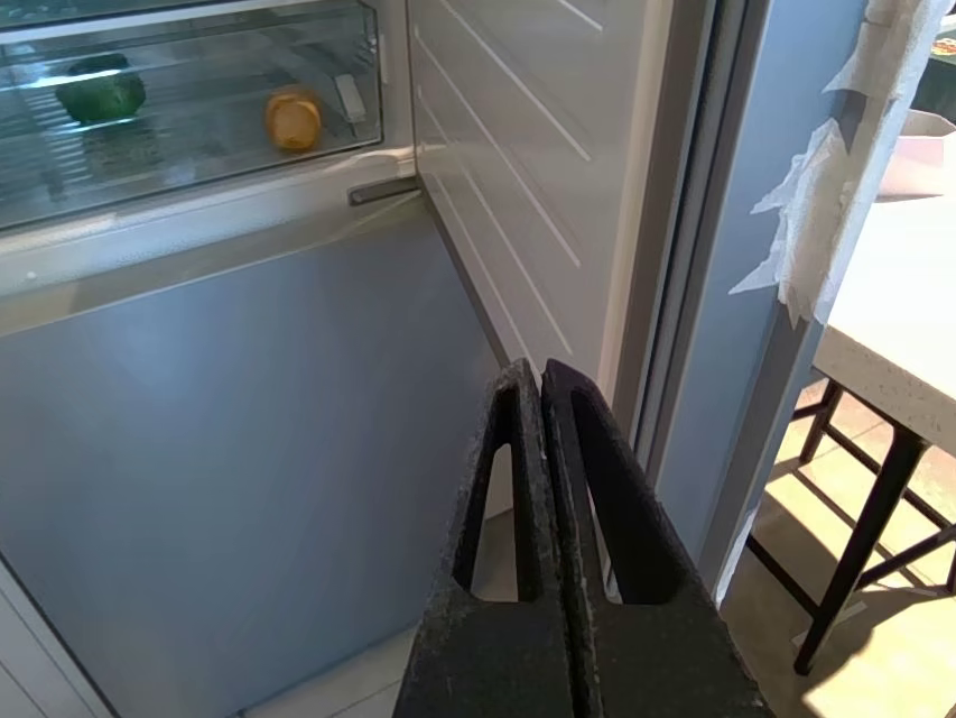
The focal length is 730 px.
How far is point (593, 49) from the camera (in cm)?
30.6
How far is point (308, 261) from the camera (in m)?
0.792
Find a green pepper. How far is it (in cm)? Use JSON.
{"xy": [99, 99], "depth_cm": 68.8}
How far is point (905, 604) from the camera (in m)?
1.389
